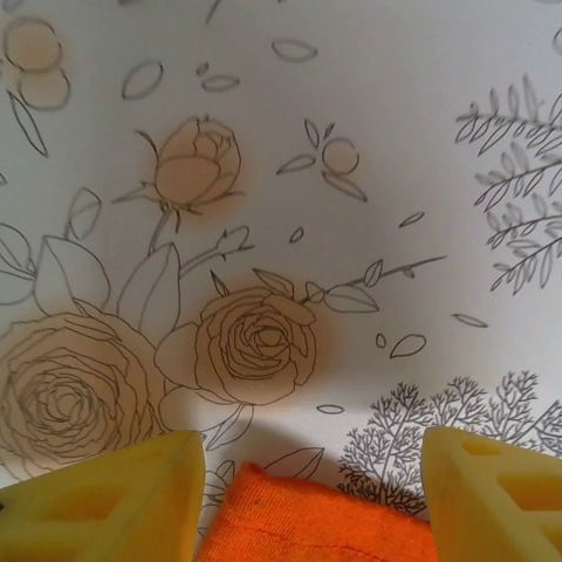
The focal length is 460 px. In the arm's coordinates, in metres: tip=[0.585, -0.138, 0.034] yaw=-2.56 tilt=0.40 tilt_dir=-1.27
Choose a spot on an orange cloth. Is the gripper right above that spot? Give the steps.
Orange cloth: pixel (286, 520)
Spot straight below the gripper: (309, 433)
Error right in the image ≈ -0.005 m
Error up in the image ≈ -0.020 m
Image right, in the arm's axes = (cos(yaw), sin(yaw)) = (cos(-2.56), sin(-2.56)) = (-0.836, -0.549)
Image up, in the arm's axes = (-sin(yaw), cos(yaw)) = (0.549, -0.836)
Move = error right * image right + error up * image up = -0.005 * (-0.836, -0.549) + (-0.020) * (0.549, -0.836) = (-0.007, 0.019) m
Goal = tip + move = (0.585, -0.138) + (-0.007, 0.019) = (0.578, -0.119) m
Length of the move = sqrt((-0.007)^2 + 0.019^2) = 0.02025 m
Lined up (within 0.02 m)? 0.02025 >= 0.02, so no
